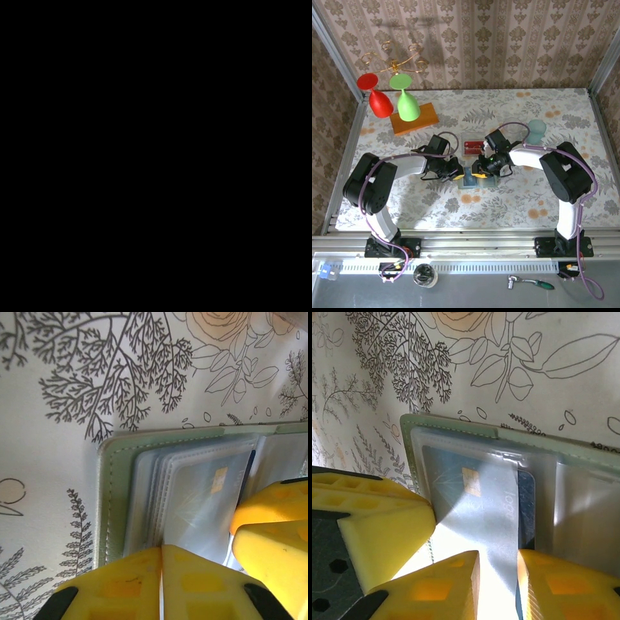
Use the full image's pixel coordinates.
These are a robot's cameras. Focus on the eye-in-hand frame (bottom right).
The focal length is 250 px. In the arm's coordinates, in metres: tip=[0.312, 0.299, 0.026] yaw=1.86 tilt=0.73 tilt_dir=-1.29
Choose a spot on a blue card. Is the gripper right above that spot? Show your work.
Blue card: at (527, 505)
Going straight down, the gripper lands at: (513, 549)
Offset right in the picture ~ 0.006 m
Offset up in the picture ~ 0.023 m
Picture right, in the arm's axes = (cos(yaw), sin(yaw)) = (cos(1.86), sin(1.86)) = (-0.285, 0.958)
Picture up, in the arm's axes = (-sin(yaw), cos(yaw)) = (-0.958, -0.285)
Move = offset right * picture right + offset up * picture up = 0.006 * (-0.285, 0.958) + 0.023 * (-0.958, -0.285) = (-0.024, -0.001) m
Goal = tip + move = (0.312, 0.299) + (-0.024, -0.001) = (0.288, 0.298) m
Distance to move = sqrt((-0.024)**2 + (-0.001)**2) = 0.024 m
Lined up (within 0.02 m)? 0.024 >= 0.02, so no
